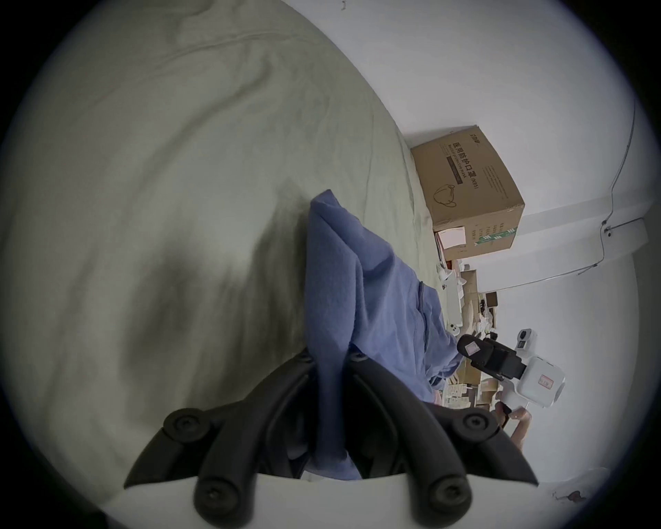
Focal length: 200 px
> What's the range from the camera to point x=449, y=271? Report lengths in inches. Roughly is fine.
about 29 inches
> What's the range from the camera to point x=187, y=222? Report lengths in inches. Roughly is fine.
about 3 inches
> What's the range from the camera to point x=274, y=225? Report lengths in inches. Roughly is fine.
about 4 inches
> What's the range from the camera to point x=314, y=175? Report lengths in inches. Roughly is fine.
about 6 inches
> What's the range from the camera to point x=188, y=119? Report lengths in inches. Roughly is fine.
about 3 inches
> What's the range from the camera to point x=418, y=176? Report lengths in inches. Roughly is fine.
about 34 inches
